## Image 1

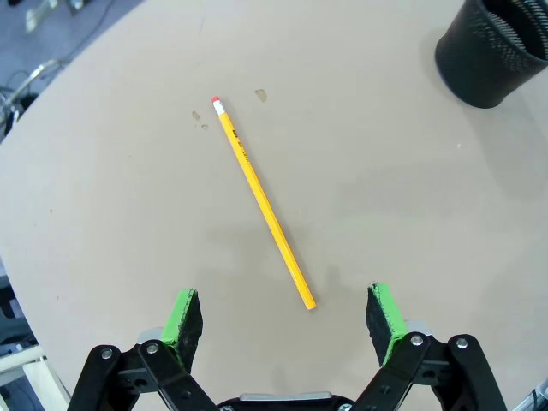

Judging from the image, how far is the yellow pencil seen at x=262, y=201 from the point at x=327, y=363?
14.3 cm
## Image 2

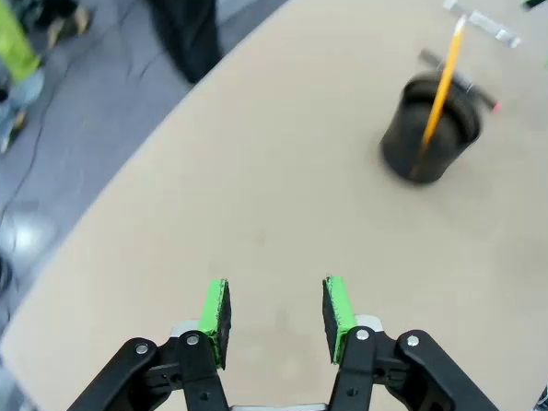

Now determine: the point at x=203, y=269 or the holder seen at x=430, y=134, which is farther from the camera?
the point at x=203, y=269
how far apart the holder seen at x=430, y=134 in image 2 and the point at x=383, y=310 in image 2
17.5 cm
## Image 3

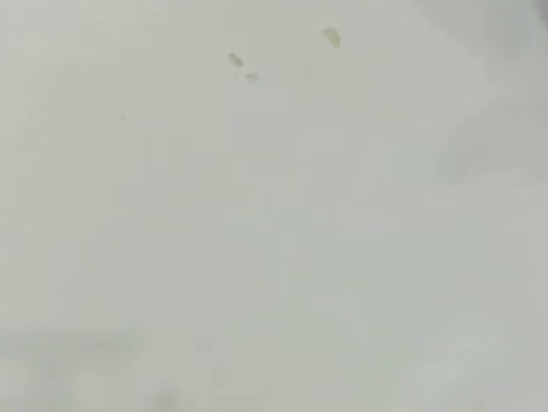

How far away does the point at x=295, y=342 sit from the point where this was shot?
35.4 cm
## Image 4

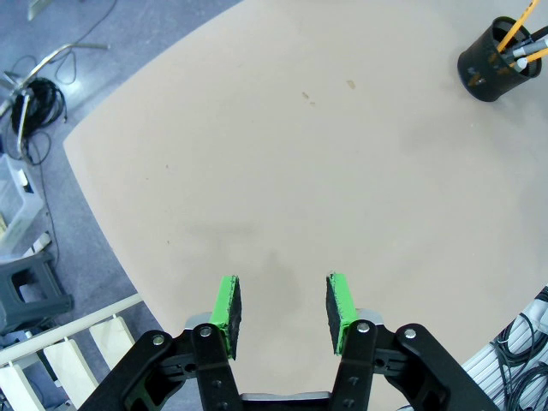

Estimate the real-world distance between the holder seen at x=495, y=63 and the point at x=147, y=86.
43.4 cm
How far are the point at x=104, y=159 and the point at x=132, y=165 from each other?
4.7 cm
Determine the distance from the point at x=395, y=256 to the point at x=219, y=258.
21.2 cm
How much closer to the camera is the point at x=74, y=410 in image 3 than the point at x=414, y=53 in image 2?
6.2 cm
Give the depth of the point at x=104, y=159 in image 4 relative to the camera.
37.6 cm
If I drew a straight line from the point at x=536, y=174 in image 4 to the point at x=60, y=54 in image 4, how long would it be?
204.0 cm
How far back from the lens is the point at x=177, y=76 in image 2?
148.8 cm
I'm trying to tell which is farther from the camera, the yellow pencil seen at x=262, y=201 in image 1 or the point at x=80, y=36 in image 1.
the point at x=80, y=36 in image 1
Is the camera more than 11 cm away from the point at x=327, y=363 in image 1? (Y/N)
Y
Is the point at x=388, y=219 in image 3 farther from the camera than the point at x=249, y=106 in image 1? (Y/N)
Y
